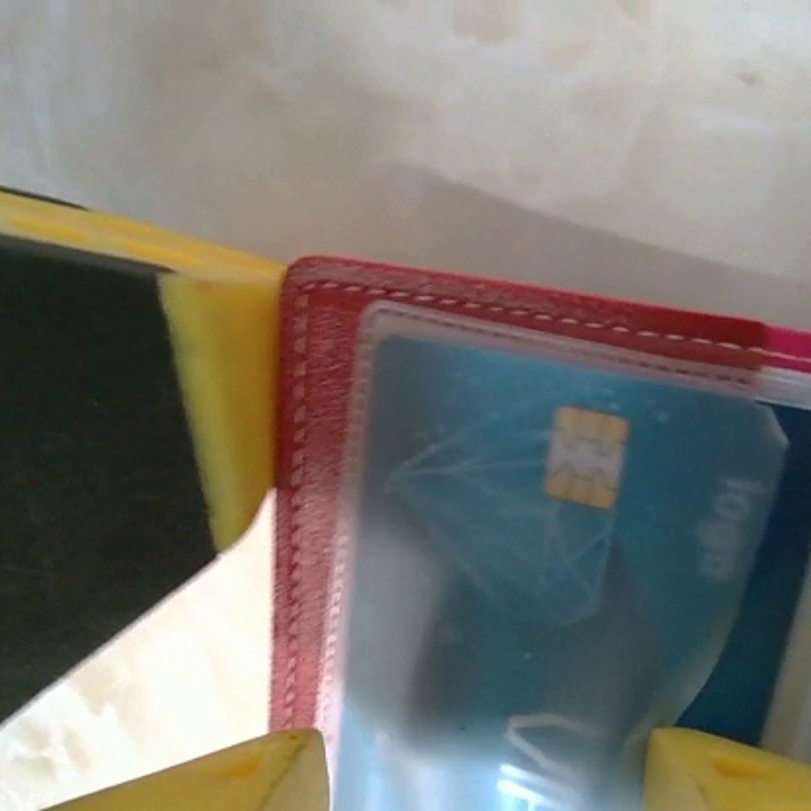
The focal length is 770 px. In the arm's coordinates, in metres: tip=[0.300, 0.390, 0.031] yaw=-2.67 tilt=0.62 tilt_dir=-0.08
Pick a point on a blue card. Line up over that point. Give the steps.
Blue card: pixel (579, 566)
Spot straight below the gripper: (524, 733)
Error right in the picture ≈ 0.008 m
Error up in the picture ≈ 0.024 m
Picture right, in the arm's axes = (cos(yaw), sin(yaw)) = (cos(-2.67), sin(-2.67)) = (-0.891, -0.454)
Picture up, in the arm's axes = (-sin(yaw), cos(yaw)) = (0.454, -0.891)
Move = error right × picture right + error up × picture up = 0.008 × (-0.891, -0.454) + 0.024 × (0.454, -0.891) = (0.004, -0.025) m
Goal = tip + move = (0.300, 0.390) + (0.004, -0.025) = (0.304, 0.365) m
Length of the move = √(0.004² + (-0.025)²) = 0.025 m
Lined up before the move (within 0.02 m)? 0.025 ≥ 0.02, so no
